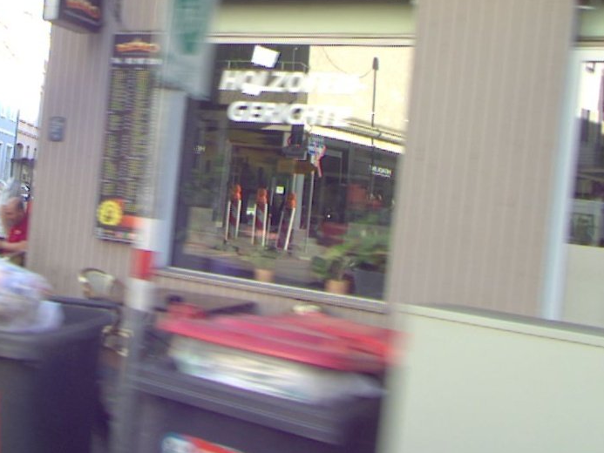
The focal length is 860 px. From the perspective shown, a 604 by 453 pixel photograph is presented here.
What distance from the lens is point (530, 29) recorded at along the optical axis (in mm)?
6125

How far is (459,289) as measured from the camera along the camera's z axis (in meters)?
6.24

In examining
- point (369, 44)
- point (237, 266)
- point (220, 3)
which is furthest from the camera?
point (237, 266)

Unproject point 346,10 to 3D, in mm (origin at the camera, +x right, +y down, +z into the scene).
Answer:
(321, -1639, 6954)

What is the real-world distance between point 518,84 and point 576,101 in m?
0.45

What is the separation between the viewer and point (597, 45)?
6.30m

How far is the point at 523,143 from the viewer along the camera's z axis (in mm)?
6119

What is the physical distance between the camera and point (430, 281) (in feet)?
20.6

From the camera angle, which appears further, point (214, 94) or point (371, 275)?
point (371, 275)

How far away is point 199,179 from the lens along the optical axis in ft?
23.9

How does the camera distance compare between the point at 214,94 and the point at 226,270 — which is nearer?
the point at 214,94

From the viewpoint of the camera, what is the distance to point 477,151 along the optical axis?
6.21 m

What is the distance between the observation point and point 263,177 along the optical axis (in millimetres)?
19725

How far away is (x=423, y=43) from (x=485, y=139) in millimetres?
769

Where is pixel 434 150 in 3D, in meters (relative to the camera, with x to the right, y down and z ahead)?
(0.87, -0.51, 6.29)

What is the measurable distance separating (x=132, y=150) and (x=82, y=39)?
3.65ft

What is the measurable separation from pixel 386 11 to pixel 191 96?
4.38m

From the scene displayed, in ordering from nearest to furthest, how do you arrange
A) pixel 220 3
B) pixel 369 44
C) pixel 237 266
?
1. pixel 220 3
2. pixel 369 44
3. pixel 237 266

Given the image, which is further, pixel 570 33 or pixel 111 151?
pixel 111 151

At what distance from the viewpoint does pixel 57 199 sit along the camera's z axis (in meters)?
7.19

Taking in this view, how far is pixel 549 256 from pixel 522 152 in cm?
68

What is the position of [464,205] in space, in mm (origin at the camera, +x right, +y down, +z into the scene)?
(1046, -148, 6238)

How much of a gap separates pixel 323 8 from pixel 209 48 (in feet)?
14.1
